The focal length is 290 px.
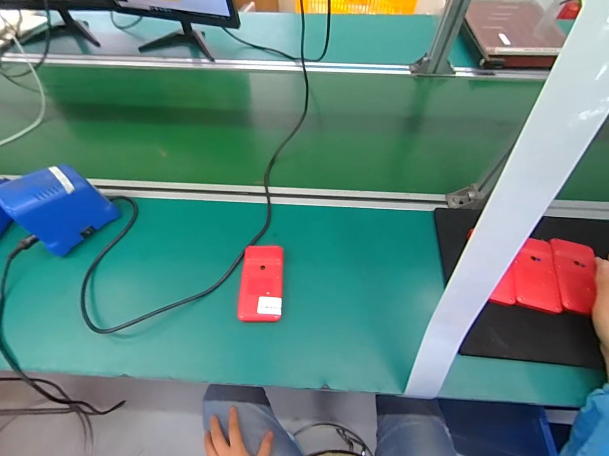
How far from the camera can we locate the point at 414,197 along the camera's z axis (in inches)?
22.11

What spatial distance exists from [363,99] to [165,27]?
648mm

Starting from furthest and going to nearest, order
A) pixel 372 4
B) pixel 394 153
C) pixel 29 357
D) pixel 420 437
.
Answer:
pixel 372 4 → pixel 394 153 → pixel 420 437 → pixel 29 357

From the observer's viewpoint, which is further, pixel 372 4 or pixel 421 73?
pixel 372 4

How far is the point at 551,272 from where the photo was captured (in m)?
0.46

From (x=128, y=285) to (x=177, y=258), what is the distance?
8.5cm

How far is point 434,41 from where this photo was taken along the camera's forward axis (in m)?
0.74

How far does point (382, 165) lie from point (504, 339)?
67.3cm

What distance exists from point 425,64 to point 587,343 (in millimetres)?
700

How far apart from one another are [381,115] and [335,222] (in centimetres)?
53.2

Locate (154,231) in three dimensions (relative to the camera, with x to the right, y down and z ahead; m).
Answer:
(-0.271, 0.006, 0.532)

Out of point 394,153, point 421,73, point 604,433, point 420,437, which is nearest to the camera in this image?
point 604,433

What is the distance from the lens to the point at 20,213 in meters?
0.41

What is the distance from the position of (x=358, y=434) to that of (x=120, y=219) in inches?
37.98

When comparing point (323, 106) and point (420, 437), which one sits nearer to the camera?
point (420, 437)

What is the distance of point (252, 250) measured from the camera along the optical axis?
1.578 ft

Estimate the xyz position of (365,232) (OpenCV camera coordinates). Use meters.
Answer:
(0.111, 0.008, 0.534)

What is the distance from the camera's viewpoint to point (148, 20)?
89.2 cm

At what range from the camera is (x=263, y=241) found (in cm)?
51.6

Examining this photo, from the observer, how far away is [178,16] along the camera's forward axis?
811 millimetres

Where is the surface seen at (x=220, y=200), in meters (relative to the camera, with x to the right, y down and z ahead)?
(-0.160, -0.052, 0.560)

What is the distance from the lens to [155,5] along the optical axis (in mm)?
772

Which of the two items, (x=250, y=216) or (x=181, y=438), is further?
(x=181, y=438)
